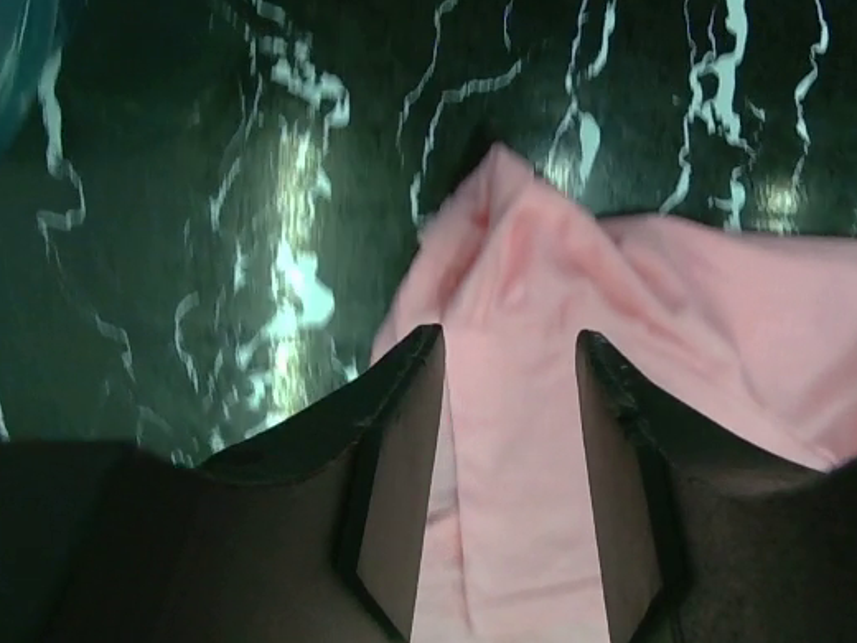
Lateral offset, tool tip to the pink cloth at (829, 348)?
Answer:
right 14.5cm
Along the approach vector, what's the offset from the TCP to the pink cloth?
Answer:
8.0cm
